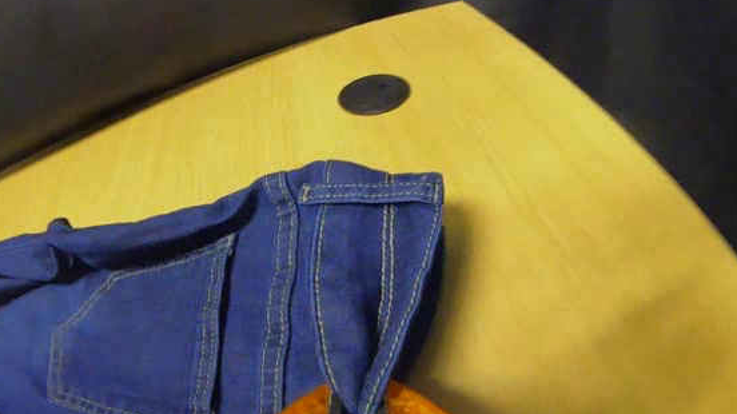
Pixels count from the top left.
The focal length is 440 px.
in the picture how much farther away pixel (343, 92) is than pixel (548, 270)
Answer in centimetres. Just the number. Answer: 12.2
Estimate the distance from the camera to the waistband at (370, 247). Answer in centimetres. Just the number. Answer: 17.6
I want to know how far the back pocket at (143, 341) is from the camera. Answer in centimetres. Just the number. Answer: 17.2
